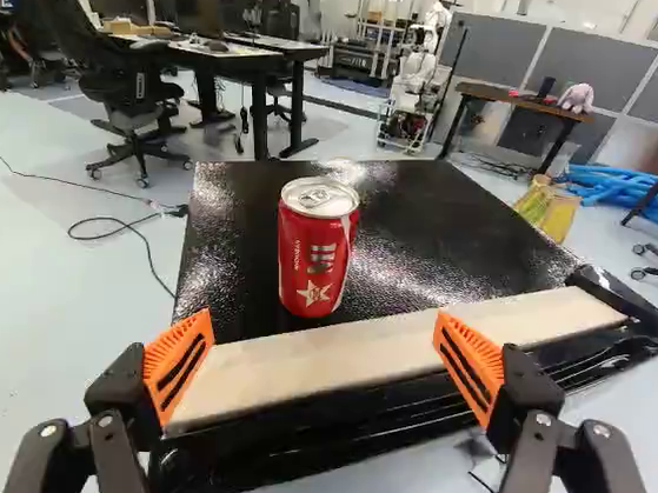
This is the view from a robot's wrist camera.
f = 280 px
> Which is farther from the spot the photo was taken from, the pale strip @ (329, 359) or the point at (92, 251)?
As for the pale strip @ (329, 359) and the point at (92, 251), the farther away is the point at (92, 251).
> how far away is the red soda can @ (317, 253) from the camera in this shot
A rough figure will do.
The red soda can @ (317, 253) lies at roughly 201mm from the camera.
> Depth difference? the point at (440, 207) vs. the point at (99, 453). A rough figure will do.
Compared with the point at (99, 453), the point at (440, 207) is farther from the lens by 333mm.
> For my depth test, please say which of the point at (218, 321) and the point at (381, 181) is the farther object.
Ranking the point at (218, 321) and the point at (381, 181) by depth, the farther comes out as the point at (381, 181).
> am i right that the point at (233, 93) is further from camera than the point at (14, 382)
Yep
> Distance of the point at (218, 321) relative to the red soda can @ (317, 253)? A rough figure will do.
The red soda can @ (317, 253) and the point at (218, 321) are 106mm apart.
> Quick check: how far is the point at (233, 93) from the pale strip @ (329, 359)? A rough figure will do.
As the crow flies, the point at (233, 93) to the pale strip @ (329, 359) is 4547mm.
